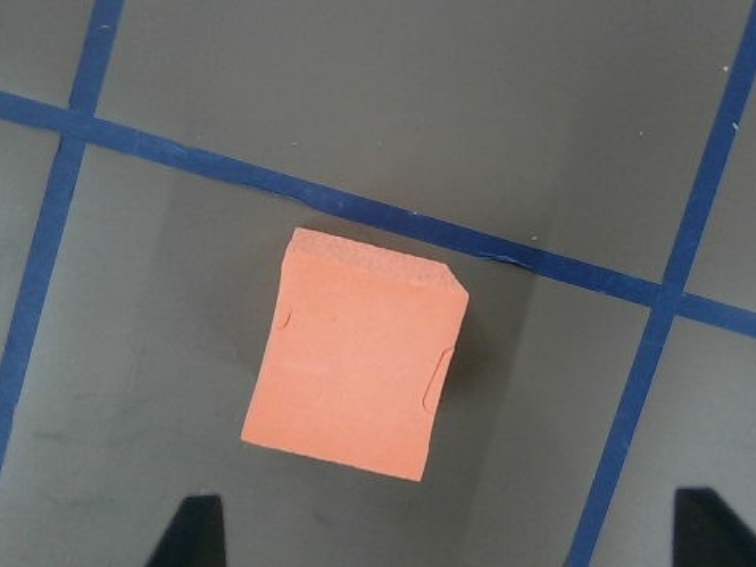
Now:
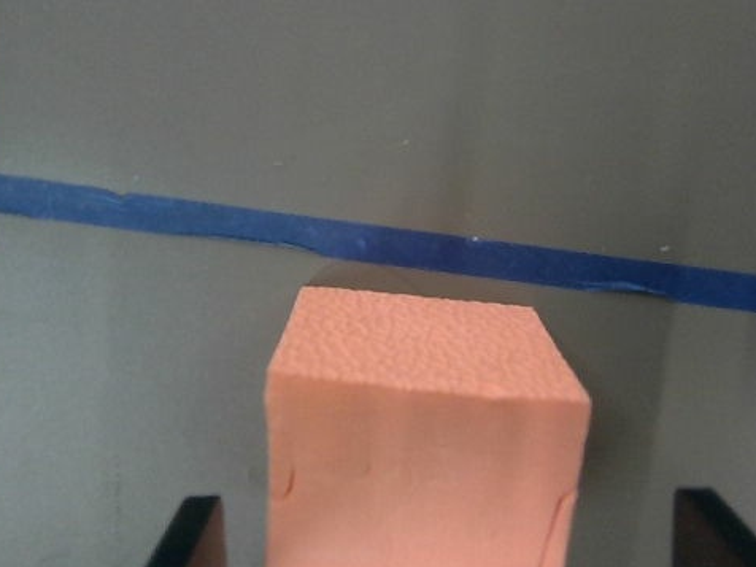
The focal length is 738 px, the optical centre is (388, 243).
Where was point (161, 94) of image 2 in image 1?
[225, 86]
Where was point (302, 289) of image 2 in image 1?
[297, 229]
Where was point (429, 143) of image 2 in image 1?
[394, 146]
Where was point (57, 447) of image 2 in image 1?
[106, 315]
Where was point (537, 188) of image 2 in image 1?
[458, 186]
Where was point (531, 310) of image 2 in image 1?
[444, 264]
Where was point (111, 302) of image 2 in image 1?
[165, 218]
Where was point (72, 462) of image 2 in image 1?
[113, 328]
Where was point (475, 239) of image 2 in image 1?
[415, 213]
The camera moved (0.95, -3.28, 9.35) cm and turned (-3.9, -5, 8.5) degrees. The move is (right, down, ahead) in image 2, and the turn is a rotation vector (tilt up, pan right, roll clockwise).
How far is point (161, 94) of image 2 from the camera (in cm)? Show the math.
Same point in image 1: (225, 86)
Lens distortion: small
Without the rotation = (225, 86) rotated by (3.9, 5, -8.5) degrees = (264, 57)
Parallax in x = 264 - 161 = 103 px
Pixels from centre = 264 - 388 = -124 px
Depth = (focal length * move right - pixels from centre * move ahead) / parallax = (738 * 0.95 - (-124) * 9.35) / 103 = (701.1 - (-1159.4)) / 103 = 1860.5 / 103 = 18.1 cm
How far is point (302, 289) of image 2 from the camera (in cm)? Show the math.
Same point in image 1: (297, 229)
Lens distortion: small
Without the rotation = (297, 229) rotated by (3.9, 5, -8.5) degrees = (357, 188)
Parallax in y = 188 - 289 = -101 px
Pixels from centre = 188 - 243 = -55 px
Depth = (focal length * move down - pixels from centre * move ahead) / parallax = (738 * (-3.28) - (-55) * 9.35) / (-101) = (-2420.64 - (-514.25)) / (-101) = -1906.39 / (-101) = 18.9 cm
